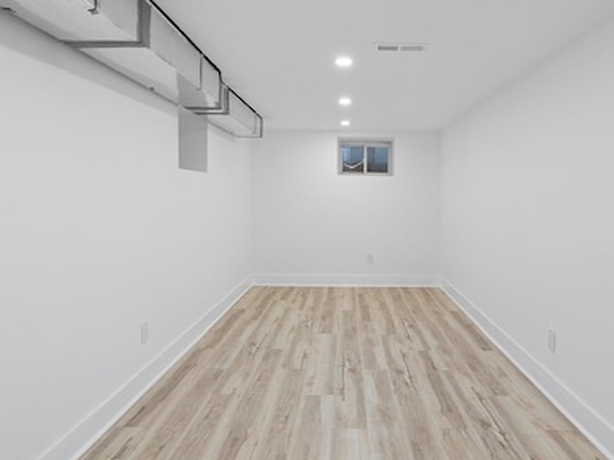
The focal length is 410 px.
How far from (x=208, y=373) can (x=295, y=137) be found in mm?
3920

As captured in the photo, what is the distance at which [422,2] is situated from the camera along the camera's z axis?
197cm

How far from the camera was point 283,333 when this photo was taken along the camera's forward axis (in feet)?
14.0

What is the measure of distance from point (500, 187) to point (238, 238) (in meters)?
3.47

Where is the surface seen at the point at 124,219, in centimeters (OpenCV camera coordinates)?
(-114, -8, 278)

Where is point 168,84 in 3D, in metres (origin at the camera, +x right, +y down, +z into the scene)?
(-0.90, -0.98, 2.80)

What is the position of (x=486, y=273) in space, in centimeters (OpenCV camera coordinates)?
(191, 45, 420)

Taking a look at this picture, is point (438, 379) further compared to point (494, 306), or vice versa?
point (494, 306)

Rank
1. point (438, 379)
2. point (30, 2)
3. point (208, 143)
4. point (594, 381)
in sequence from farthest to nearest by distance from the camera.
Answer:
point (208, 143) > point (438, 379) > point (594, 381) > point (30, 2)

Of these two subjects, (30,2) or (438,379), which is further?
(438,379)

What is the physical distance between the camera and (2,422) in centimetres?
190

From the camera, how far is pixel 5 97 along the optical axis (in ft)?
5.93

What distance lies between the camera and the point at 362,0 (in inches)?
78.5

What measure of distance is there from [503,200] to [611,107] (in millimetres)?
1719

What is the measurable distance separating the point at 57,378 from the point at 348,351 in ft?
7.28

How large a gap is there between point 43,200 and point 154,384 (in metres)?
1.71

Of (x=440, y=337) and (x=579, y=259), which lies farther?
(x=440, y=337)

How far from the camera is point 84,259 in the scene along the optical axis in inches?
94.0

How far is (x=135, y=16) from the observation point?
2.00 meters

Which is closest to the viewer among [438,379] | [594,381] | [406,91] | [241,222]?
[594,381]

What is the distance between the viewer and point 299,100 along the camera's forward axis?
4282 millimetres

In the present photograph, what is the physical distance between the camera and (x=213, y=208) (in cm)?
468

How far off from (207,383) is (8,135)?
83.1 inches
